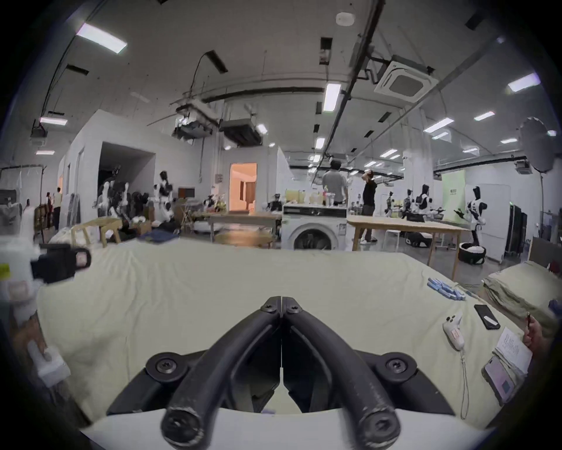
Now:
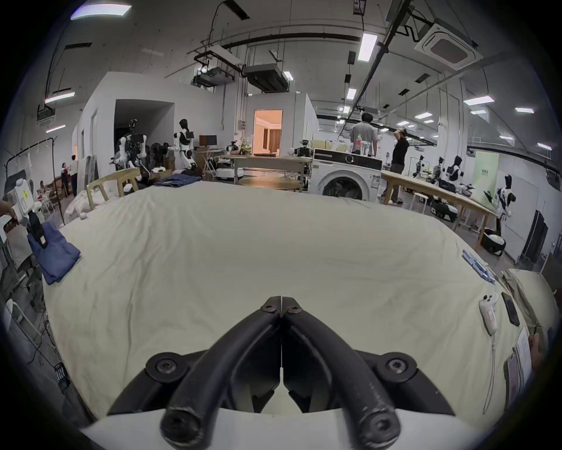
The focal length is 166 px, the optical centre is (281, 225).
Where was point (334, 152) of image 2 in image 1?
[301, 207]
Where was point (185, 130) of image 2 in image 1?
[165, 182]
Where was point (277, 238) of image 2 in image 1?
[245, 295]
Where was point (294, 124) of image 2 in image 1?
[268, 176]
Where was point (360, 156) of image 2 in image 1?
[325, 208]
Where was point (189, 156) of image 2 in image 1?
[168, 209]
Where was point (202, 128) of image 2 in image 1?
[181, 180]
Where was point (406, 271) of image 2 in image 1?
[362, 311]
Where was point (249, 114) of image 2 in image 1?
[225, 168]
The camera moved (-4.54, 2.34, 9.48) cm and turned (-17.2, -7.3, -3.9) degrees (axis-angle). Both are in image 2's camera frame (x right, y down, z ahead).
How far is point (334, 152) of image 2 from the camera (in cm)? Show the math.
Same point in image 1: (301, 207)
Lens distortion: too large to triangulate
Depth ≈ 120.0 cm
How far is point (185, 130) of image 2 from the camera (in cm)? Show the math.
Same point in image 1: (165, 182)
Lens distortion: too large to triangulate
Depth ≈ 293.7 cm
